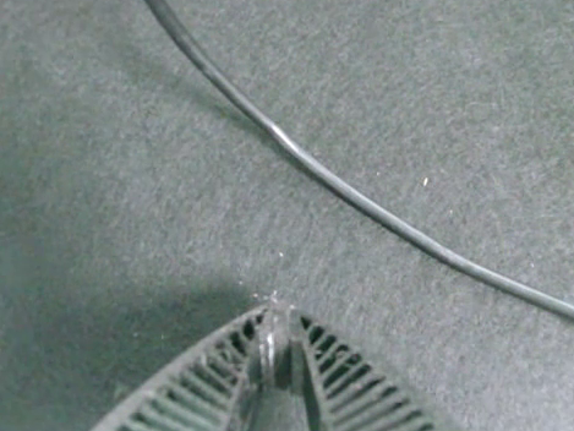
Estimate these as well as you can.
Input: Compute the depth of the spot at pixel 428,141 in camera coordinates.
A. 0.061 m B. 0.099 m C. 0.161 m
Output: C
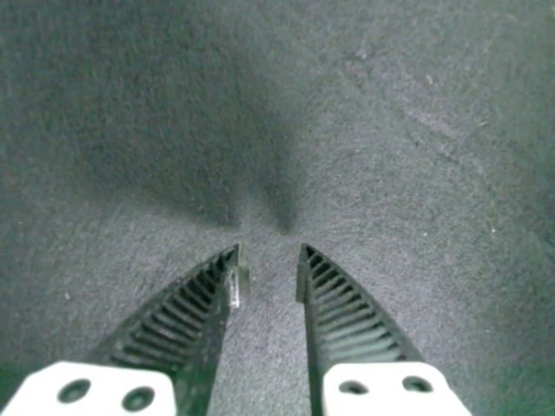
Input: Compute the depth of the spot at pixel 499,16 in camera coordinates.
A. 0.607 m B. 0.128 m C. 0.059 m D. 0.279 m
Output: B
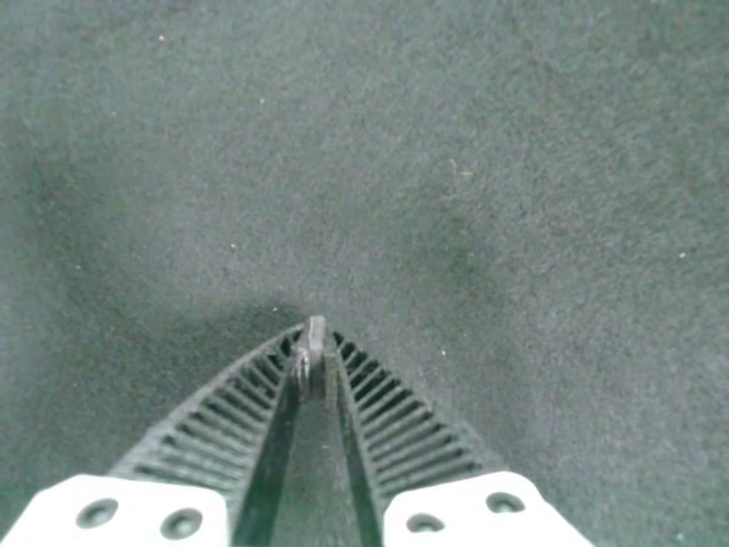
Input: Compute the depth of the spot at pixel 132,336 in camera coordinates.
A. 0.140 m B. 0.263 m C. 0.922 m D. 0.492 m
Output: A
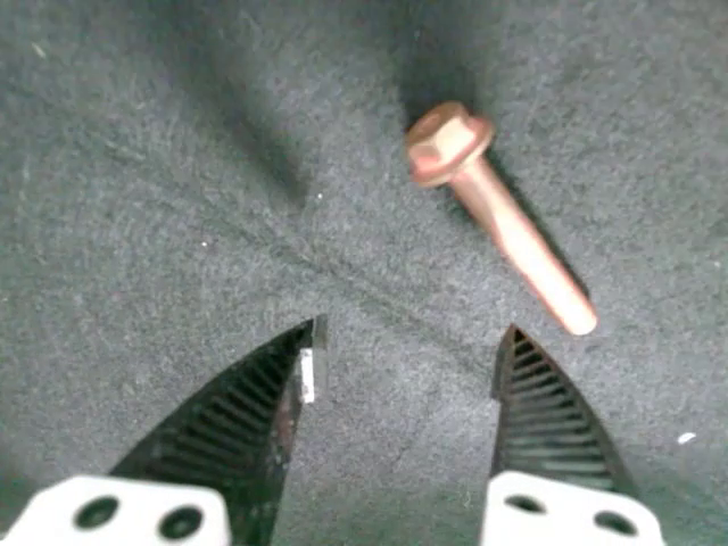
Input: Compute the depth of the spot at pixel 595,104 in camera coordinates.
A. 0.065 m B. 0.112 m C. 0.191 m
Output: B
